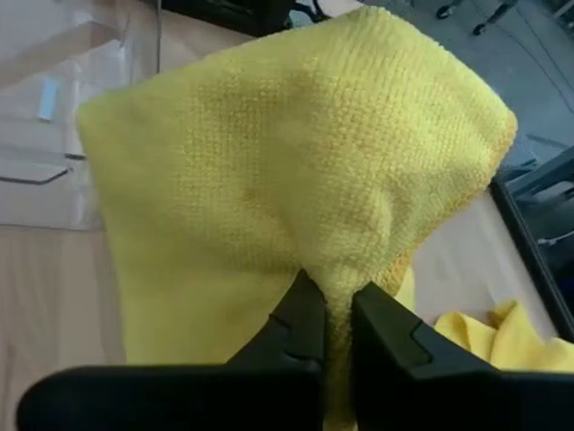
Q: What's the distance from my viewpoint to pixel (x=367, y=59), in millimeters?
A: Estimated at 99 millimeters.
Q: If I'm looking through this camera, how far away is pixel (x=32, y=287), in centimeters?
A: Around 25 centimeters.
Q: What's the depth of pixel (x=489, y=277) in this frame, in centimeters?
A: 49 centimeters.
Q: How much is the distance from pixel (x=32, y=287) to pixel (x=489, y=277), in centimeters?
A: I'd say 49 centimeters.
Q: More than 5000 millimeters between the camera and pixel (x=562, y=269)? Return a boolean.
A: False
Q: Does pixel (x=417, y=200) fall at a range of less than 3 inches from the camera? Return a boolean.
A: False
